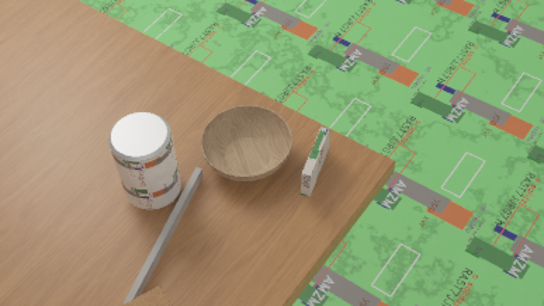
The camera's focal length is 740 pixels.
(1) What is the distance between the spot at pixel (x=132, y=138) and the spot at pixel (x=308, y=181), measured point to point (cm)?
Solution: 21.9 cm
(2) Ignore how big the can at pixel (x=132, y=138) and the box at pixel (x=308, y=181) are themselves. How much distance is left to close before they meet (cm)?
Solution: 15.2 cm
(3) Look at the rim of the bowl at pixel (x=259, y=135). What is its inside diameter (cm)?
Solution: 11.4 cm
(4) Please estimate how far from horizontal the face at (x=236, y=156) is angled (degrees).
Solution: 0°
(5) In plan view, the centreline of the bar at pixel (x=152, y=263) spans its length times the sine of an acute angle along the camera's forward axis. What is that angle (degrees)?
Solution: 69°
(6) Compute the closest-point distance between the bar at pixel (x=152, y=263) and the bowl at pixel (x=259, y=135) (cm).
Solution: 1.1 cm
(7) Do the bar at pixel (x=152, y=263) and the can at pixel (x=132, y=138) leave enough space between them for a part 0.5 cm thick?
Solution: Yes
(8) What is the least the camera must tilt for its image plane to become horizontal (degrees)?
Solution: 38°
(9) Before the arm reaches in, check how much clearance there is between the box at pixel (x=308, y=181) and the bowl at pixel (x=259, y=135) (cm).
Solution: 2.8 cm
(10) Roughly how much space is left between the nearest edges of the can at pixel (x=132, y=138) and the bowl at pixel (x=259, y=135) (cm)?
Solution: 3.5 cm
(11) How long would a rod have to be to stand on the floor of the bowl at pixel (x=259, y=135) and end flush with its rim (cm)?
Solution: 3.2 cm
